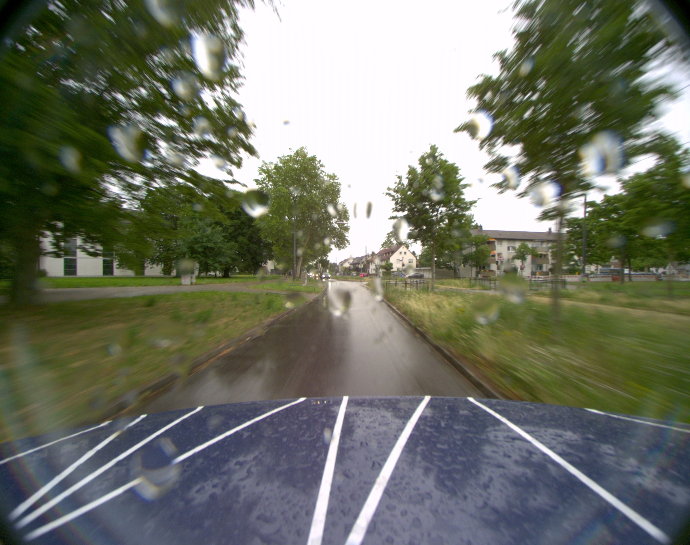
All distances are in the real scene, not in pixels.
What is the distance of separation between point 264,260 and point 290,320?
1261 inches

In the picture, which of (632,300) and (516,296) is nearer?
(632,300)

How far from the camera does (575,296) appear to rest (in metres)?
13.0

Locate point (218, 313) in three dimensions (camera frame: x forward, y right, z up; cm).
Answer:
(838, -444, -131)

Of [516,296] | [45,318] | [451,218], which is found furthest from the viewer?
[516,296]

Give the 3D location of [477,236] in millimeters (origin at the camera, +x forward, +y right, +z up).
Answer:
(45022, 24361, 7134)

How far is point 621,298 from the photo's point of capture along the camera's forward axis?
461 inches

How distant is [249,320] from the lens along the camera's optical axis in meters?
7.70

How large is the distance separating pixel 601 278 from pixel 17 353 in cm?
5492

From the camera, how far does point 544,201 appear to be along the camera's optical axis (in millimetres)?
5103

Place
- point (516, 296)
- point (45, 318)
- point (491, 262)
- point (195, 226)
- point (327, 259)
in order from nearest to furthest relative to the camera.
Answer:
point (45, 318)
point (516, 296)
point (195, 226)
point (491, 262)
point (327, 259)

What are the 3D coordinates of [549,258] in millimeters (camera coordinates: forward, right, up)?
(54056, 45391, 3690)

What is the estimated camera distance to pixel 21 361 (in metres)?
3.63

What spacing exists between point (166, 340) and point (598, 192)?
960 cm

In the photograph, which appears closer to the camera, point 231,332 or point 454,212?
point 231,332

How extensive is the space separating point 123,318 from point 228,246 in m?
25.7

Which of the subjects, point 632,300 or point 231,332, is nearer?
point 231,332

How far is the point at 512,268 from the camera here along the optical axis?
50.6m

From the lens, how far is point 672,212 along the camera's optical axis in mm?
10085

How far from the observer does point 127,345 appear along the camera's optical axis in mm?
4220

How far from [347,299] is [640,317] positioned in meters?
12.1

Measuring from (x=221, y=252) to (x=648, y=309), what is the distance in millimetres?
39106

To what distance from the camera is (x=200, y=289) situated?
16319 millimetres
